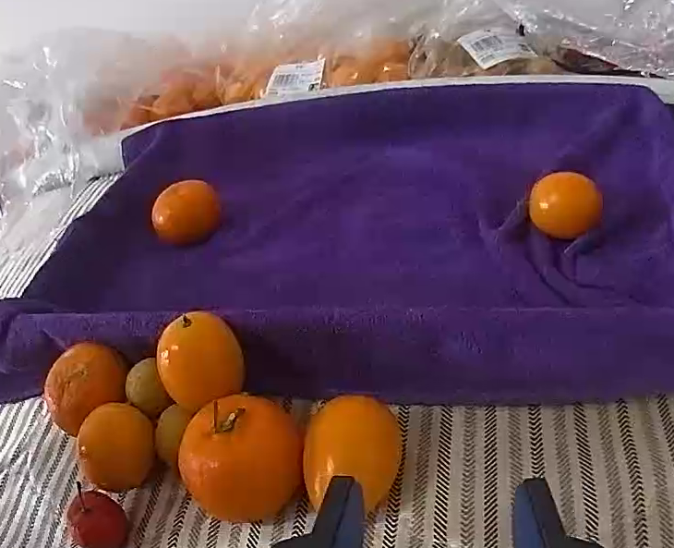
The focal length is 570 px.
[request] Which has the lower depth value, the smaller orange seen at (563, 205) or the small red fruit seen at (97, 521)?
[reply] small red fruit
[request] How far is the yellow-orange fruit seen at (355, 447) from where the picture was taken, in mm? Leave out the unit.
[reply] 165
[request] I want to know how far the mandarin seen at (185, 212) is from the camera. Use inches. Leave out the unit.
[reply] 12.3
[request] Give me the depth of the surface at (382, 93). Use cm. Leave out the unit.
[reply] 35.2
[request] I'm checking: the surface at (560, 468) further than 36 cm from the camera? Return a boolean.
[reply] False
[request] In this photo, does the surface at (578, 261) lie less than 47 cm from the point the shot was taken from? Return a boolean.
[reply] True
